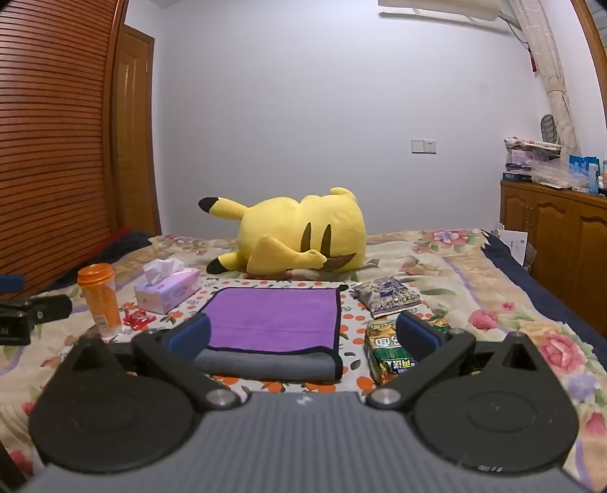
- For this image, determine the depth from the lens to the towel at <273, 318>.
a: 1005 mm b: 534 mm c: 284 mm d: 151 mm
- b
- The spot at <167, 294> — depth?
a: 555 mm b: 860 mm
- a
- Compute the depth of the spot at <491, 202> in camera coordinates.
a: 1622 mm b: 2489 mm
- a
